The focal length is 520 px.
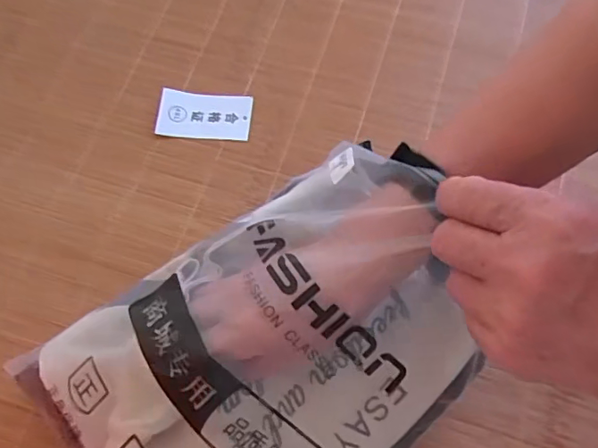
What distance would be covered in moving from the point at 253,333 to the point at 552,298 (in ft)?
0.54

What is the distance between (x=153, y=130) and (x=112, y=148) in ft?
0.14

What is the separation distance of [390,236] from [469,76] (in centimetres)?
29.2

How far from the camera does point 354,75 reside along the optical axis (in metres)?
0.54

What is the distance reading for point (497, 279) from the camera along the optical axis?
219 millimetres

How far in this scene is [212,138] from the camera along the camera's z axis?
51.3 cm

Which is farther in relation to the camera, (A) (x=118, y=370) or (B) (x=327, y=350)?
(A) (x=118, y=370)

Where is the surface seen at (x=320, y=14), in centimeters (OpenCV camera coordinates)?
(2.4, -22.7, 56.8)

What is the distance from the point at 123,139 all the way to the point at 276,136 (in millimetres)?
150

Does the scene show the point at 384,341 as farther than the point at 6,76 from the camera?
No

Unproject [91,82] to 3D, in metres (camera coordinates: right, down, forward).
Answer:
(-0.215, -0.147, 0.543)

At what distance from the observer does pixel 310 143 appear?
1.664 feet

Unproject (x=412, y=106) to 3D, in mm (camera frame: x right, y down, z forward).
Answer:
(112, -115, 514)

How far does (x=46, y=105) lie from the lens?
530mm

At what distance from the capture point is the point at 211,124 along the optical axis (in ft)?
1.70

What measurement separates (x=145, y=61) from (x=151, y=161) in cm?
12.3

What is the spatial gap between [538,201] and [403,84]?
0.34 m

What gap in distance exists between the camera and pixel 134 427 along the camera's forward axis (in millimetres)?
342

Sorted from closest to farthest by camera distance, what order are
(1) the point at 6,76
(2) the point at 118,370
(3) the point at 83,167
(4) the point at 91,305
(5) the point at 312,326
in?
1. (5) the point at 312,326
2. (2) the point at 118,370
3. (4) the point at 91,305
4. (3) the point at 83,167
5. (1) the point at 6,76

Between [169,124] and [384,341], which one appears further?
[169,124]

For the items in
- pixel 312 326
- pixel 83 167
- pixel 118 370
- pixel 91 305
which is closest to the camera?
pixel 312 326

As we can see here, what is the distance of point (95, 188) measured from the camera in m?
0.49

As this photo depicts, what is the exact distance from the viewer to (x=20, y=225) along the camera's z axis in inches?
18.83
